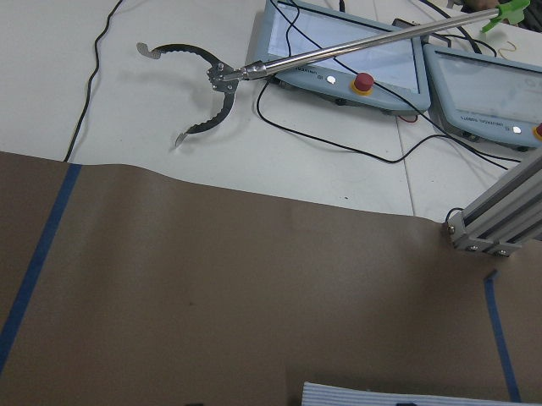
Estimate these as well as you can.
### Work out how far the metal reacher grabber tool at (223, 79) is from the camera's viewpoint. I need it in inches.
21.8 in.

